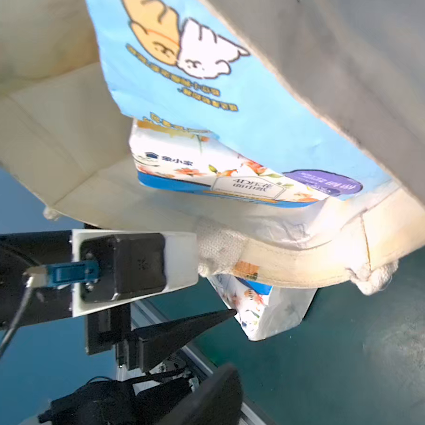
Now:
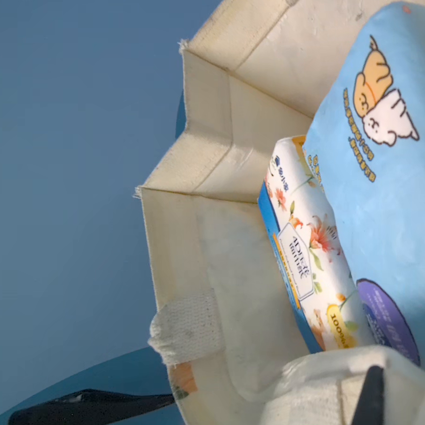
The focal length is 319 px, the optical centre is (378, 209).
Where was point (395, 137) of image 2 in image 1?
moved
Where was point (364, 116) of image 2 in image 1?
moved
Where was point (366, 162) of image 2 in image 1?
moved
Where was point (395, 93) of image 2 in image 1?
moved
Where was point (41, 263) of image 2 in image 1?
out of view
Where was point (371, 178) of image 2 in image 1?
moved
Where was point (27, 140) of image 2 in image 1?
out of view
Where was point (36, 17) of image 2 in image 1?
out of view
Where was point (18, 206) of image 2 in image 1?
out of view
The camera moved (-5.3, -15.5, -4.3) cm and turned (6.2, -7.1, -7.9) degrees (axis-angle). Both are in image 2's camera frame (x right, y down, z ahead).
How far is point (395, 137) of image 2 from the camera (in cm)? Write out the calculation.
Match in image 1: it moved, so can't triangulate
Depth by eye ≈ 12.0 cm
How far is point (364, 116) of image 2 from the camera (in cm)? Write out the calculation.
Match in image 1: it moved, so can't triangulate
Depth by eye ≈ 13.1 cm
